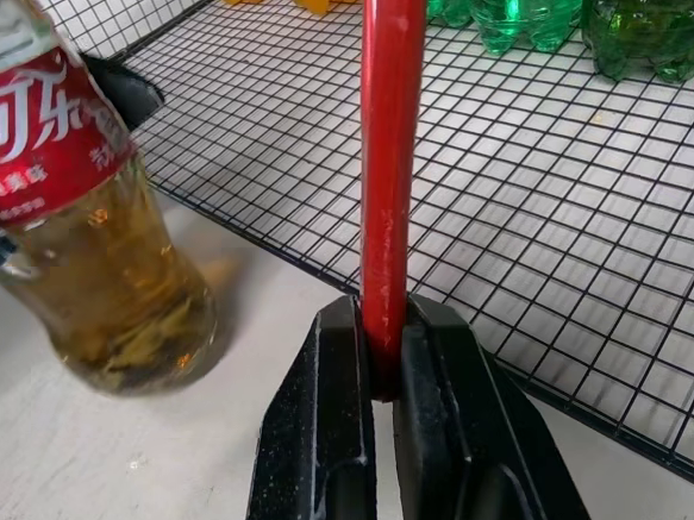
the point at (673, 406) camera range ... 13.4cm.
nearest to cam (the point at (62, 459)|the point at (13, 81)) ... The point at (13, 81).
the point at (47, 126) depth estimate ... 11.3cm.
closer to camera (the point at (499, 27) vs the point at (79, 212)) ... The point at (79, 212).
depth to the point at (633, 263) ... 16.7cm.
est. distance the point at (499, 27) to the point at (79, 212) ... 23.3cm.
